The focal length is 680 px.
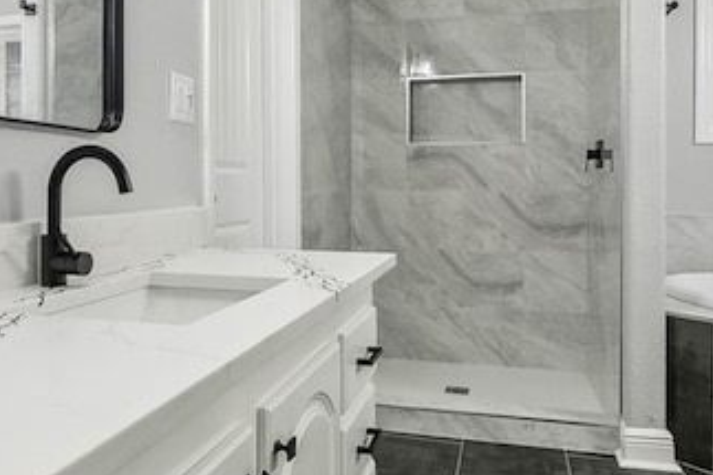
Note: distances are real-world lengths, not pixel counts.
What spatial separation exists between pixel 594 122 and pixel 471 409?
1.42 meters

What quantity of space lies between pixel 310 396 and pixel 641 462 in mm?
1780

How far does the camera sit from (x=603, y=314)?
298 cm

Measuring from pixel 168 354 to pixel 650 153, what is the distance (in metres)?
2.11

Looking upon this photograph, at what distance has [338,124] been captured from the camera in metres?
3.36

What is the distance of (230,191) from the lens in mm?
2381

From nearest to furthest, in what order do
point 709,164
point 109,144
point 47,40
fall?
1. point 47,40
2. point 109,144
3. point 709,164

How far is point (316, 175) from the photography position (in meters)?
2.96

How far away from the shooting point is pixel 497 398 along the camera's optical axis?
2918 mm

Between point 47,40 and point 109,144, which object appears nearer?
point 47,40

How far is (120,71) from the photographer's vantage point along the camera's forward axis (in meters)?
1.44

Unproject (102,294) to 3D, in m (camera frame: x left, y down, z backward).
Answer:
(0.45, 0.10, -1.20)

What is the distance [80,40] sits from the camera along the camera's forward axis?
4.31 feet

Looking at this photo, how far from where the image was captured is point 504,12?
341 centimetres

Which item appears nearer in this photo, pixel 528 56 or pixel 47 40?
pixel 47 40

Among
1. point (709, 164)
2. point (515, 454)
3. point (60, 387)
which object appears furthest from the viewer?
point (709, 164)

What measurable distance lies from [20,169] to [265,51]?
1.57m

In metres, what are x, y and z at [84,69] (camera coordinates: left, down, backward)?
(0.55, -0.34, -1.33)

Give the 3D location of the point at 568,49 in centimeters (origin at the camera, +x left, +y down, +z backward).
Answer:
(-104, -93, -335)

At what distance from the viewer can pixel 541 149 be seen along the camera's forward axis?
3.41 meters

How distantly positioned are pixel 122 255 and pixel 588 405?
211 centimetres

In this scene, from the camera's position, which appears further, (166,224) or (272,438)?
(166,224)

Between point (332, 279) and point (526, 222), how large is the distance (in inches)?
94.3
